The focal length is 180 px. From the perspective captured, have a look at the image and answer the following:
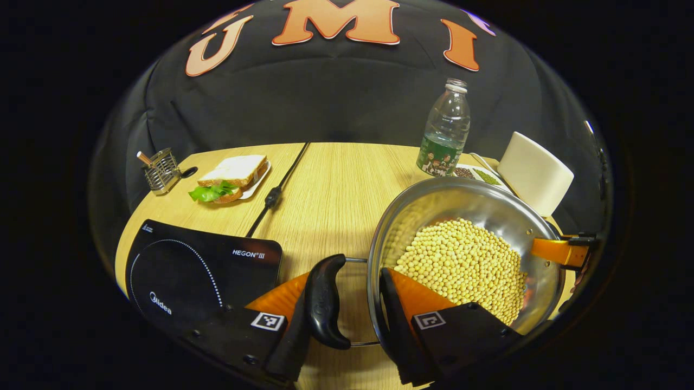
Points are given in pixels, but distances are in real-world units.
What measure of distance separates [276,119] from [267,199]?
0.314 m

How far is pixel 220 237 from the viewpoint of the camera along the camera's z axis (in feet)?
0.481

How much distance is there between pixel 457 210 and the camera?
0.213m

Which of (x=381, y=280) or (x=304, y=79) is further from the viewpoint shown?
(x=304, y=79)

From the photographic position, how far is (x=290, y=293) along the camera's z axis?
97 mm

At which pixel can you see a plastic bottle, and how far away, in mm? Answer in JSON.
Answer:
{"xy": [446, 130], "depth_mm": 197}

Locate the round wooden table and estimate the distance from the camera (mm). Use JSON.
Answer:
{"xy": [336, 184], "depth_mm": 317}

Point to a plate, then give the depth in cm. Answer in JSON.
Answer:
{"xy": [252, 189], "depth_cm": 27.2}

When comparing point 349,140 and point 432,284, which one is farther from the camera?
point 349,140

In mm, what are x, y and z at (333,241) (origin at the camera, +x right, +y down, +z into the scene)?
(-18, 68, 219)

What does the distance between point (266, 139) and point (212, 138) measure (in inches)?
8.76

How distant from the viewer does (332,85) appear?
0.350 m

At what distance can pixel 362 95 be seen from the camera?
0.373 m

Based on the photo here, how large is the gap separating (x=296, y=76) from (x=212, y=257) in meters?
0.462

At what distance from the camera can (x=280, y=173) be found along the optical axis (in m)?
0.337

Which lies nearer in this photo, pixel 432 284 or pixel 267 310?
pixel 267 310

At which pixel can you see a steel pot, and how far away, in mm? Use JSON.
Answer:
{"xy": [488, 211], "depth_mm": 198}

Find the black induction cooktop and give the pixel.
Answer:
(190,271)

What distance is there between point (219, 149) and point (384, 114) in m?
0.554

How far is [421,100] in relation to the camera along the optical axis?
374 millimetres

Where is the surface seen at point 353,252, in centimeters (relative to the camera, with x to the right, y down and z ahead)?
(0.8, 8.1, 20.7)

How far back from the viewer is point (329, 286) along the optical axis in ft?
0.348

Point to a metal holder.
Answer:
(160,170)
